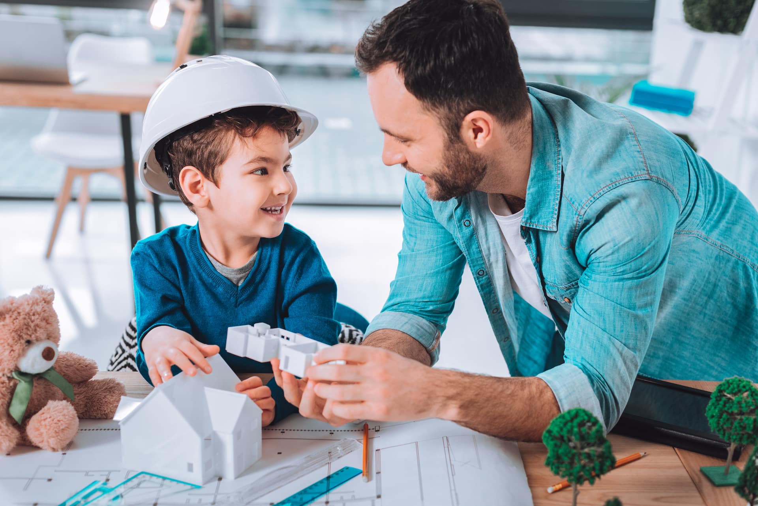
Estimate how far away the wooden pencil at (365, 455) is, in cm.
90.7
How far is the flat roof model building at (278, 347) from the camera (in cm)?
89.3
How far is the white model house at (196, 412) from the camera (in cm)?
85.2
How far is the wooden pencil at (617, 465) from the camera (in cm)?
89.6
